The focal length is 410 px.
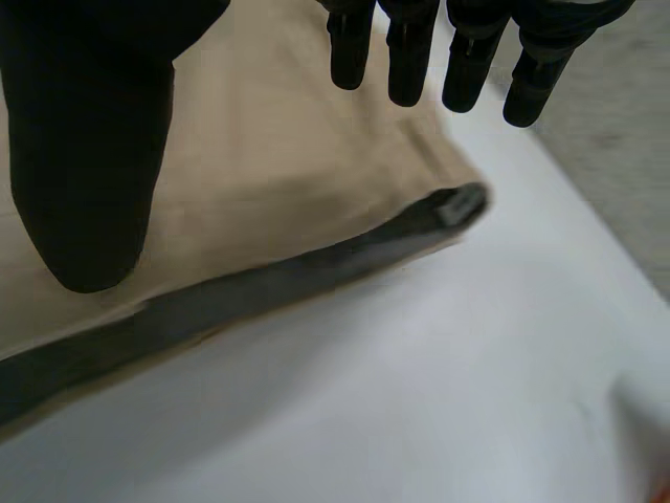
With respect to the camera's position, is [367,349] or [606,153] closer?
[367,349]

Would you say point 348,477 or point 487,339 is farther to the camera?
point 487,339

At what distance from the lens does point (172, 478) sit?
14.1 centimetres

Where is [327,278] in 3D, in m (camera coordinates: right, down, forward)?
(-0.002, 0.017, 0.231)

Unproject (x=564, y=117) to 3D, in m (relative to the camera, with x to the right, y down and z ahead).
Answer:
(0.351, -0.196, 0.615)

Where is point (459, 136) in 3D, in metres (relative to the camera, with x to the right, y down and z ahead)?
(0.141, -0.123, 0.454)

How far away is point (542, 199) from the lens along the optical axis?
50.2 centimetres

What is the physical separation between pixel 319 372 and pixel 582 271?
37.7 centimetres

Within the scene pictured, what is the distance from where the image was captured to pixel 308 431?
0.18 metres

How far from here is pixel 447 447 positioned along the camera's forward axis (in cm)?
21.3

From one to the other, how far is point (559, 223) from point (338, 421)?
42.0 centimetres

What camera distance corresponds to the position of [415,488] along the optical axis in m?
0.19

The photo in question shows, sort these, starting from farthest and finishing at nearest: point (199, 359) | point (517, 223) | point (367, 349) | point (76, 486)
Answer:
point (517, 223)
point (367, 349)
point (199, 359)
point (76, 486)

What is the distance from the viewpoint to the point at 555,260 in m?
0.42

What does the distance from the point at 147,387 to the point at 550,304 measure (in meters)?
0.33

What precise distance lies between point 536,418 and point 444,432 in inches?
3.48

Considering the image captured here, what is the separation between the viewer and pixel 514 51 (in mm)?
645

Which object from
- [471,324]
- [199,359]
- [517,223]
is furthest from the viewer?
[517,223]

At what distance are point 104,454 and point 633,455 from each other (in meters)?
0.36

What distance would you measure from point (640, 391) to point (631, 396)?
0.02m

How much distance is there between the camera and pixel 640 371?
0.39m

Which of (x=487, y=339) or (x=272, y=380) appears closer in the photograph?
(x=272, y=380)

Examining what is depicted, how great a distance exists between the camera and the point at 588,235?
1.742 feet
